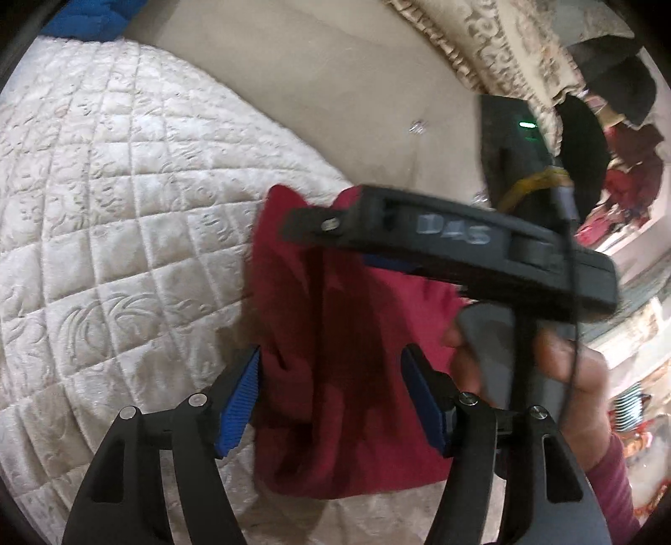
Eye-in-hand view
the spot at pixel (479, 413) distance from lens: 6.4 cm.
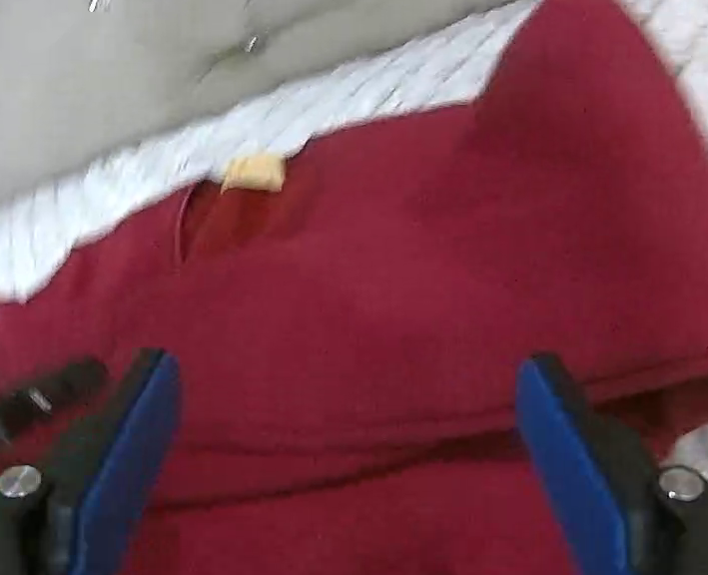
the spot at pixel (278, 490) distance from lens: 21.8 cm.
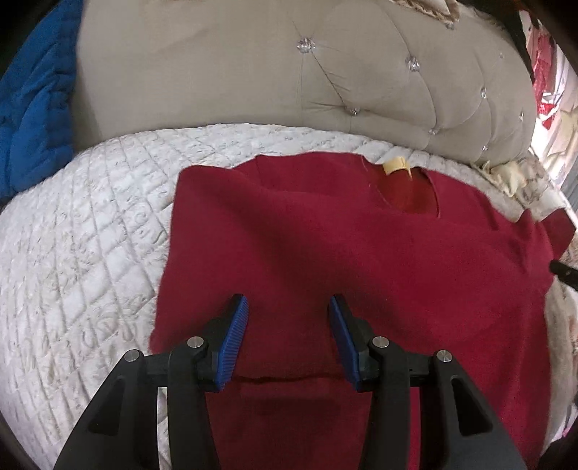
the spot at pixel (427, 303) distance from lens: 11.5 cm.
